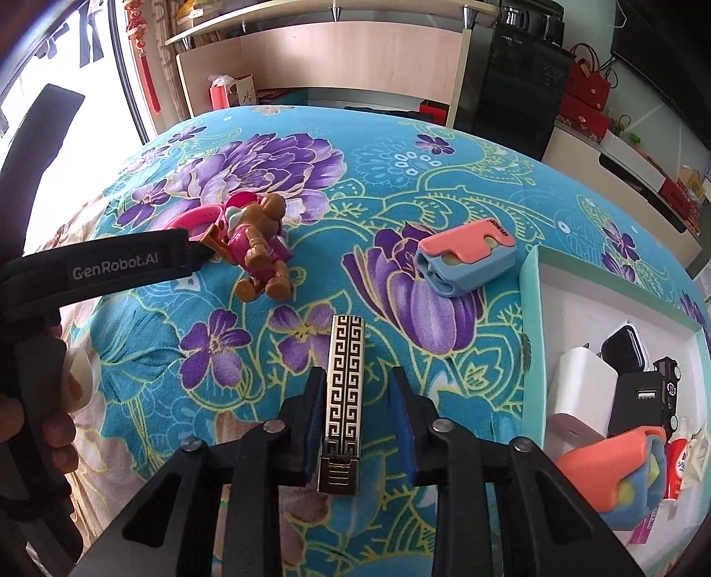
Of pixel [307, 174] and pixel [140, 278], which sits deeper in the scene?
Answer: pixel [307, 174]
camera to pixel [277, 452] distance pls
I need it in centimetres. Digits only.
Answer: 7.0
distance from pixel [307, 174] to pixel [277, 452], in centimetres? Digits only.
Answer: 22.2
Give the depth of pixel [340, 187] relative to the camera. I need it in centimetres. Digits only.
Answer: 20.8
Which object lies further away from the lens, pixel [310, 280] or pixel [338, 163]?
Answer: pixel [338, 163]
How far back from the lens is pixel [351, 476], in centimetres? Digits only.
Answer: 9.0
